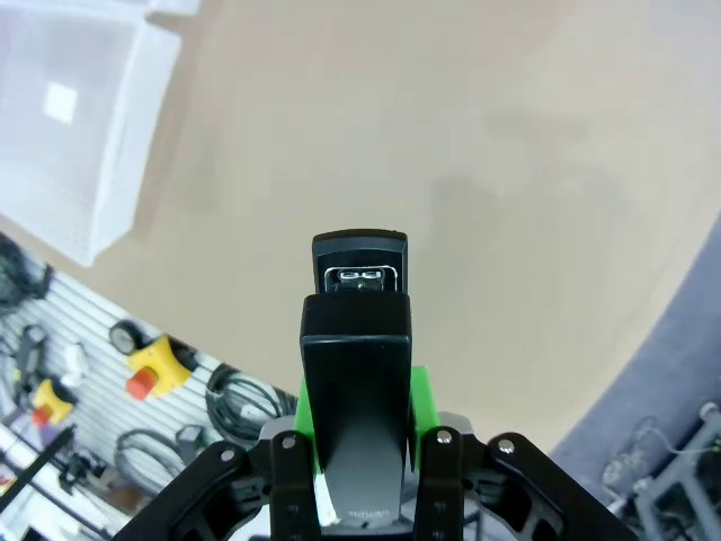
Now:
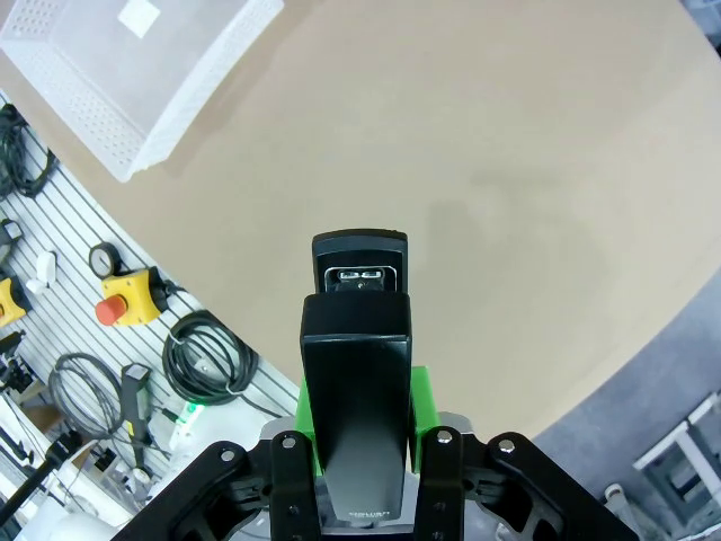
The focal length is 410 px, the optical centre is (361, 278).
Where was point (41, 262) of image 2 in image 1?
[69, 355]
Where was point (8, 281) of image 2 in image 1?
[48, 380]
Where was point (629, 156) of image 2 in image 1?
[602, 57]
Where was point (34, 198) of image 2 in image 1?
[45, 299]
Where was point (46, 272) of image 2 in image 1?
[77, 363]
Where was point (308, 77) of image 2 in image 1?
[229, 99]
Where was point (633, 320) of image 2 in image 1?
[670, 240]
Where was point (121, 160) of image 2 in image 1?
[83, 246]
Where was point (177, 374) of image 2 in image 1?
[226, 425]
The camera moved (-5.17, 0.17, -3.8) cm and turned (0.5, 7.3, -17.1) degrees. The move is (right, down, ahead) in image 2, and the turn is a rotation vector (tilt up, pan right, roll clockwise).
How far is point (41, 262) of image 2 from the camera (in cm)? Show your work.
Match in image 1: (69, 355)
Lens distortion: too large to triangulate
Depth by eye ≈ 55.7 cm
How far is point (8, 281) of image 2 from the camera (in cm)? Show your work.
Match in image 1: (48, 380)
Lens distortion: too large to triangulate
Depth by eye ≈ 59.1 cm
